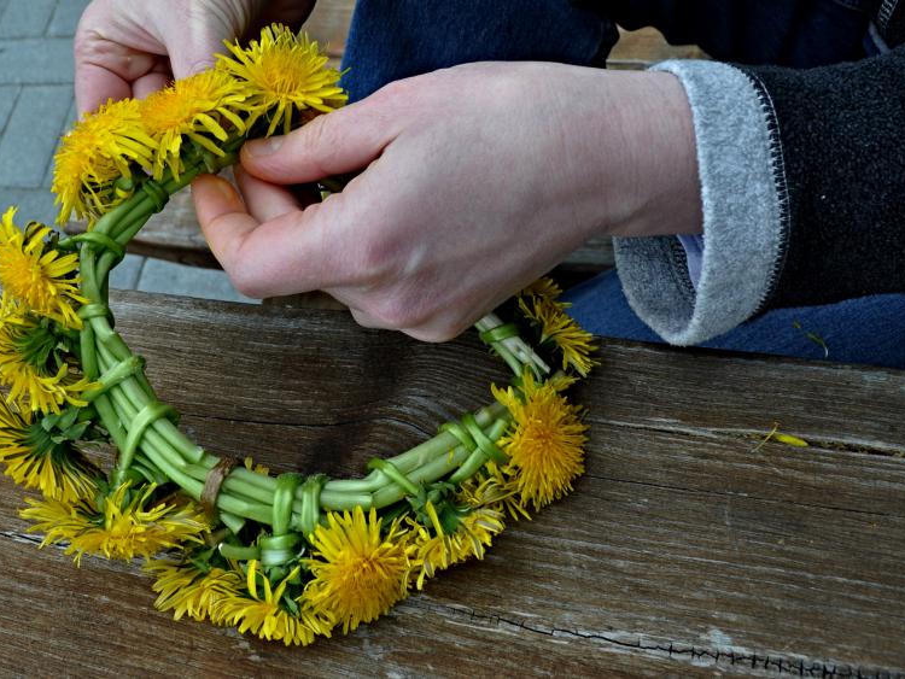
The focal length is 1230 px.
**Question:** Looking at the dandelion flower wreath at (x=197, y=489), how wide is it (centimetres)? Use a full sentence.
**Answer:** From the image, the width of the dandelion flower wreath at (x=197, y=489) is estimated at 19.0 centimetres.

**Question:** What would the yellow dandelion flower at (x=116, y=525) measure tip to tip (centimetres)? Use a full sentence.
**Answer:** The actual length of the yellow dandelion flower at (x=116, y=525) is close to 6.1 centimetres.

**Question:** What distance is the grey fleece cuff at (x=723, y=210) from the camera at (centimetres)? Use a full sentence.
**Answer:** The depth of the grey fleece cuff at (x=723, y=210) is 40.0 centimetres.

